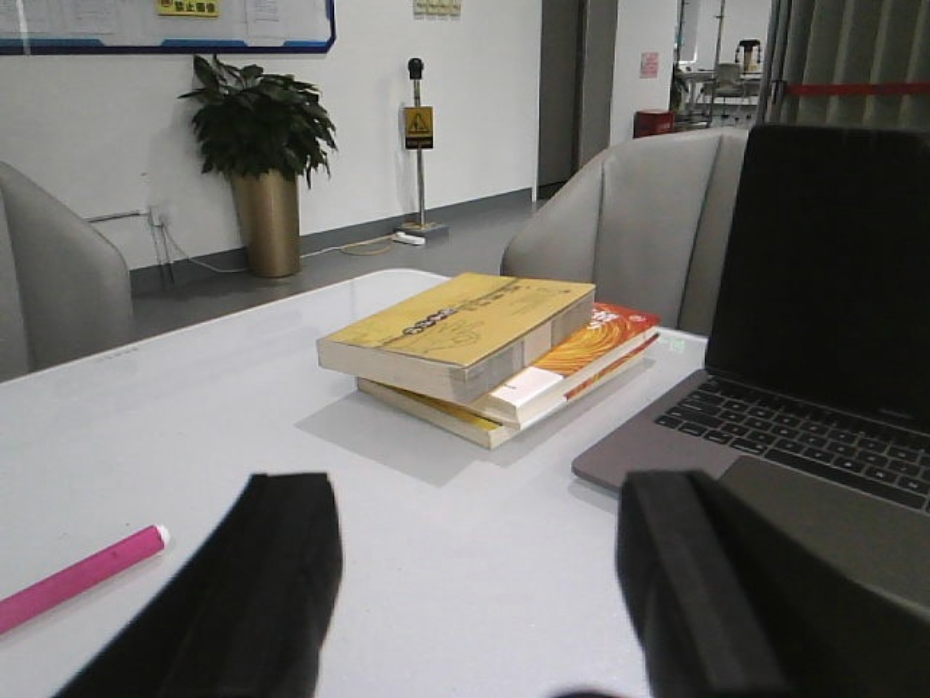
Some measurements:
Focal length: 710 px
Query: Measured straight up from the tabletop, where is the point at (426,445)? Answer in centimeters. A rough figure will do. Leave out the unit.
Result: 0
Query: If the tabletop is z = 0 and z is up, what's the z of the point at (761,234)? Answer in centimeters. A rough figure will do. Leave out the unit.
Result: 13
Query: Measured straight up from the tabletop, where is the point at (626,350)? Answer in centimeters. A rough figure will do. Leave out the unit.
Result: 3
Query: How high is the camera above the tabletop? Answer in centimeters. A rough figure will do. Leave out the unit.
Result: 26
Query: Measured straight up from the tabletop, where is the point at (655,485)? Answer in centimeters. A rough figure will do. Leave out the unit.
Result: 20
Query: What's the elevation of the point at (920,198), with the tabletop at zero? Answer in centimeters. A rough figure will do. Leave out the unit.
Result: 17
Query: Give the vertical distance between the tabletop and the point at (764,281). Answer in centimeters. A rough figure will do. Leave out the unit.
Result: 9
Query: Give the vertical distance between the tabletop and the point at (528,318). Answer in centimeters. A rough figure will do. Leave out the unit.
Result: 7
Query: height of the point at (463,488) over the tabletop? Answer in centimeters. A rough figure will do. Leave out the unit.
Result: 0
